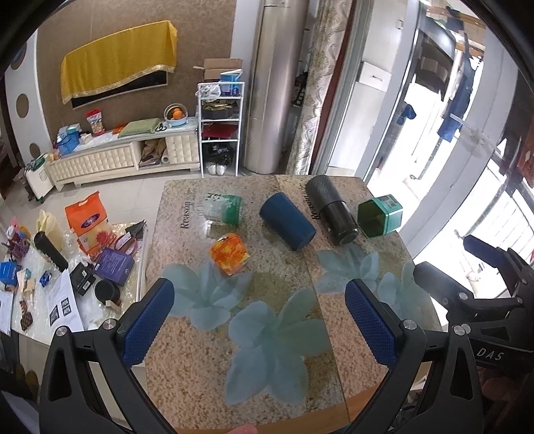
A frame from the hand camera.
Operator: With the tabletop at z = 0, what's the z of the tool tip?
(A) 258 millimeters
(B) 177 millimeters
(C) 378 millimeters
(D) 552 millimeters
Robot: A
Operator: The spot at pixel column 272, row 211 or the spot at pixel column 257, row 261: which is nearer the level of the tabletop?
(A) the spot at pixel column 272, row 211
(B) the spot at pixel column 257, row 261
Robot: B
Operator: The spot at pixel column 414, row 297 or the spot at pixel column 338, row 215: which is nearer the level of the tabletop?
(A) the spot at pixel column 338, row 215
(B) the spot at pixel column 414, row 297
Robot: B
